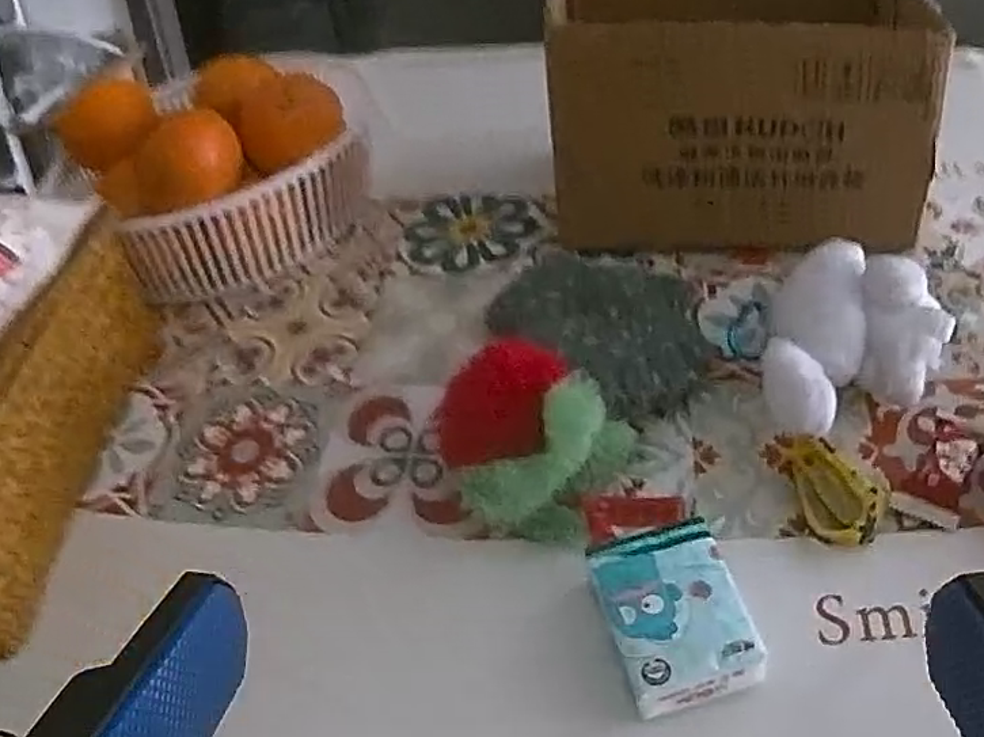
Scanned at equal distance, which of the box at (x=726, y=103) or the tissue pack at (x=688, y=642) would fill fewer pixels of a time-of-flight sensor's image?
A. the tissue pack B. the box
=> A.
Would the tissue pack at (x=688, y=642) overhang the gripper less than the box at (x=726, y=103) does?
A. yes B. no
=> A.
